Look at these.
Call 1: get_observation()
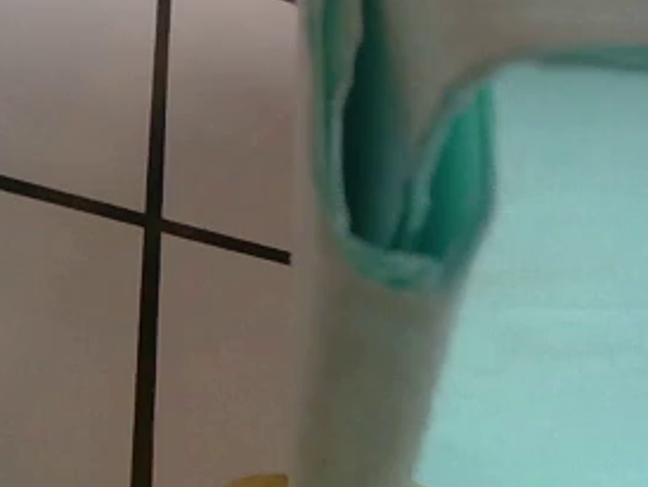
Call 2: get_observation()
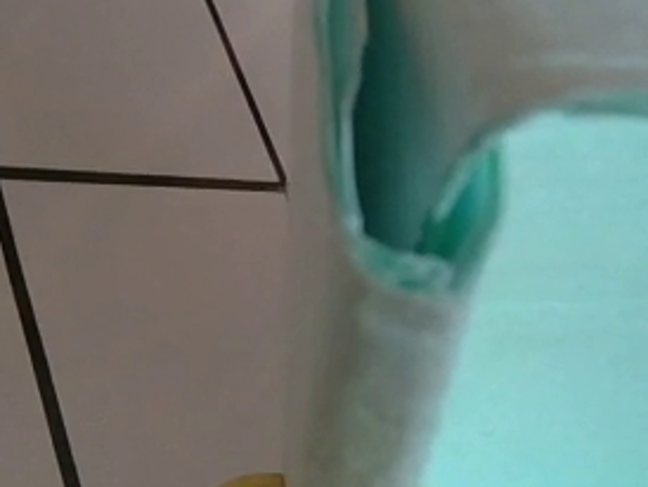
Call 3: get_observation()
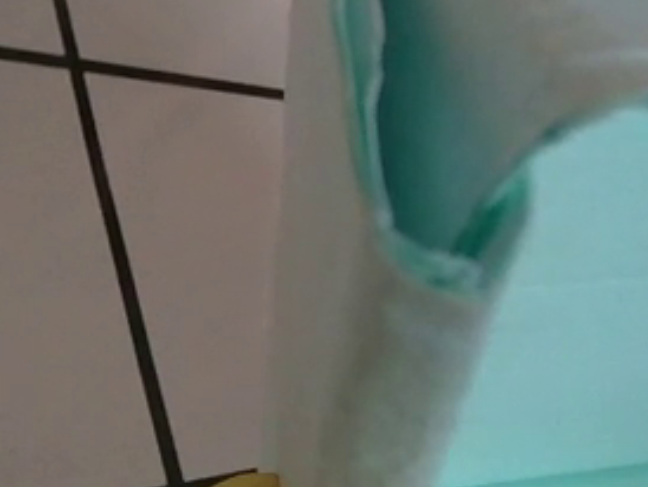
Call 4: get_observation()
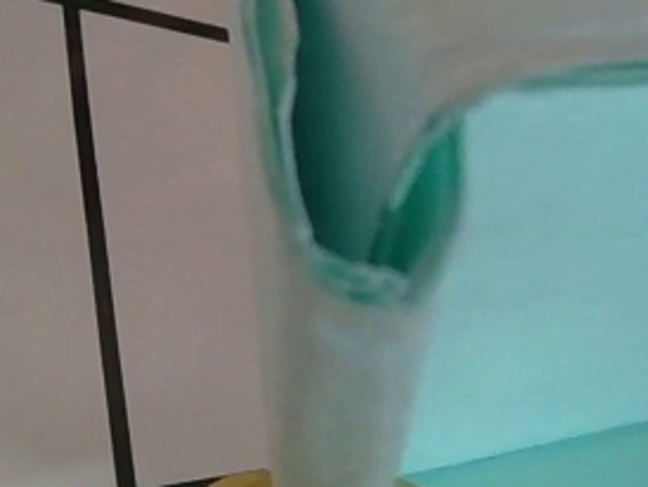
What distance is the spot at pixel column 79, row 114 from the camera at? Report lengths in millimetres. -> The spot at pixel column 79, row 114 sits about 182mm away.
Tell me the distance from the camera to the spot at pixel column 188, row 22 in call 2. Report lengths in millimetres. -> Approximately 311mm.
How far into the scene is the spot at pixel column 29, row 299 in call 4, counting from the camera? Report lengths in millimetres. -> The spot at pixel column 29, row 299 in call 4 sits about 164mm away.
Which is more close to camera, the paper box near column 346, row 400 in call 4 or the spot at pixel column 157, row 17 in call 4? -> The paper box near column 346, row 400 in call 4.
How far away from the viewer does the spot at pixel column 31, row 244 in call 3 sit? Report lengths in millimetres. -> Estimated at 185mm.
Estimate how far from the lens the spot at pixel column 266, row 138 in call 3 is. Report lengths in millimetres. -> 246mm.
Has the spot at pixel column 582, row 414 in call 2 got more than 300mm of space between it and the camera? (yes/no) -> No
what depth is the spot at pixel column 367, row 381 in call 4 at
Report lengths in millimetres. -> Around 52mm.
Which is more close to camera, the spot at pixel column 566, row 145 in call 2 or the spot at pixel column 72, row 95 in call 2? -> Closer: the spot at pixel column 566, row 145 in call 2
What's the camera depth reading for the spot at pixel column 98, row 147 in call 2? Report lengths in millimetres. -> I'd estimate 254mm.
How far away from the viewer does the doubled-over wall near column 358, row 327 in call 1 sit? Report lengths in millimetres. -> Maybe 49mm.
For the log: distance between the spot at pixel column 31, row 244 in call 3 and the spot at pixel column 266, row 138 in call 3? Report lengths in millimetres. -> It comes to 80mm.
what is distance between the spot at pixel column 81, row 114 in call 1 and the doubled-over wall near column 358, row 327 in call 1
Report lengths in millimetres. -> The distance is about 174mm.
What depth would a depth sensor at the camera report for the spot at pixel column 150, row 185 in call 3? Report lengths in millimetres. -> The depth is 213mm.
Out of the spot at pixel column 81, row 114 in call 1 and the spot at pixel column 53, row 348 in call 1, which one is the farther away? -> The spot at pixel column 81, row 114 in call 1 is deeper.
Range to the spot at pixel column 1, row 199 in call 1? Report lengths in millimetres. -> It's about 186mm away.
